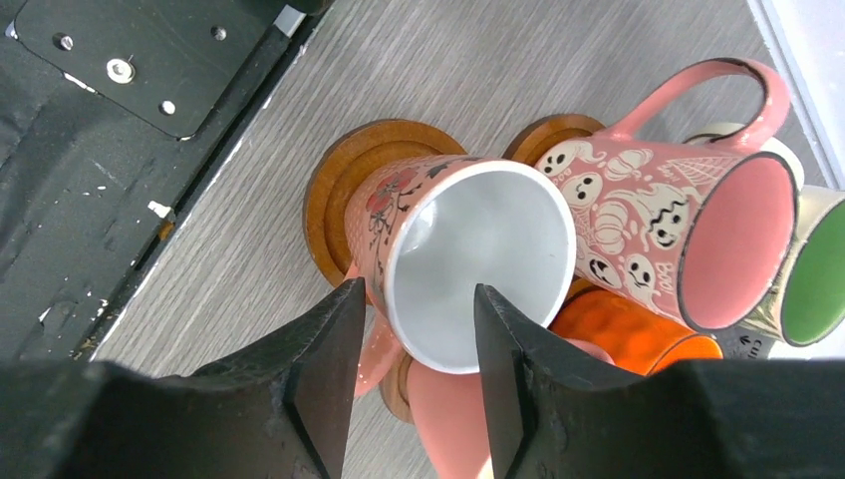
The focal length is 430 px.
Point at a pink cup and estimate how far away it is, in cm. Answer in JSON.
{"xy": [682, 207], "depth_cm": 18.2}
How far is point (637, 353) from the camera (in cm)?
26.1
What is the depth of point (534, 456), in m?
0.069
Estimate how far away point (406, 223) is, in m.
0.140
